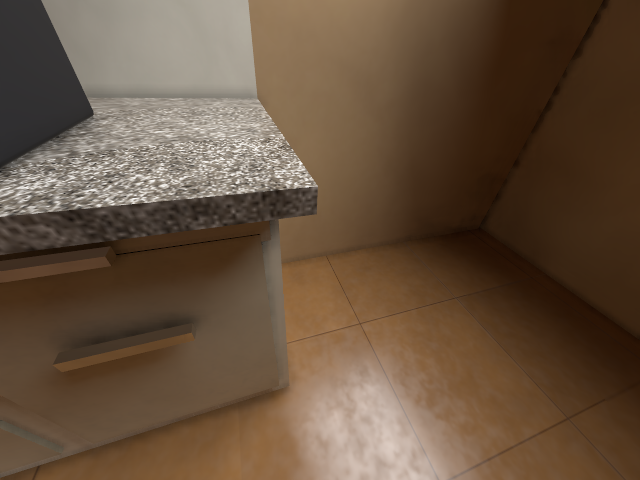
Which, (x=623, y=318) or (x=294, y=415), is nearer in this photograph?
(x=294, y=415)

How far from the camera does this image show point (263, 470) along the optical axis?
2.567ft

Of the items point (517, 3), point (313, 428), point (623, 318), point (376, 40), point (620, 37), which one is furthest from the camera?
point (623, 318)

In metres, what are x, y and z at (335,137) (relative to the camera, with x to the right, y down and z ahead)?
(0.073, -0.486, 1.154)

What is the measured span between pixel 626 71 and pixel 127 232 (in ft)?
6.661

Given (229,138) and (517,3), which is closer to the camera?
(229,138)

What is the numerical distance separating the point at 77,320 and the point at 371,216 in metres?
1.357

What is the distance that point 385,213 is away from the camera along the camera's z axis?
155.1cm

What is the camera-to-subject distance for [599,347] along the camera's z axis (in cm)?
118.5

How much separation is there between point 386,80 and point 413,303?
43.60 inches

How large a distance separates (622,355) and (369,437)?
1306 mm

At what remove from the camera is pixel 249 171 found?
0.401 metres

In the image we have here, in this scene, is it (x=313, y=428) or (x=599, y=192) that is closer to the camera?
(x=313, y=428)

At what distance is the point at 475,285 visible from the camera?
1.470 m

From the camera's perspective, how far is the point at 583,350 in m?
1.168

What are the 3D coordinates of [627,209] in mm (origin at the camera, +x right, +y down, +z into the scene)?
(1517, -150, 1201)

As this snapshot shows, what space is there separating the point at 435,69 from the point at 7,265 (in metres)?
1.476

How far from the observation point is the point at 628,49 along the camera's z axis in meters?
1.123

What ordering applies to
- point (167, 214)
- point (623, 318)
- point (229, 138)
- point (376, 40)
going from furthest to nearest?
point (623, 318), point (376, 40), point (229, 138), point (167, 214)

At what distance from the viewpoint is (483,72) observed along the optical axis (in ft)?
3.891

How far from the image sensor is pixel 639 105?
1117mm

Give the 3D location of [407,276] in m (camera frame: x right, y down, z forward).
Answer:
(0.540, 0.225, 1.501)

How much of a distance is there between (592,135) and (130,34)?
6.855ft
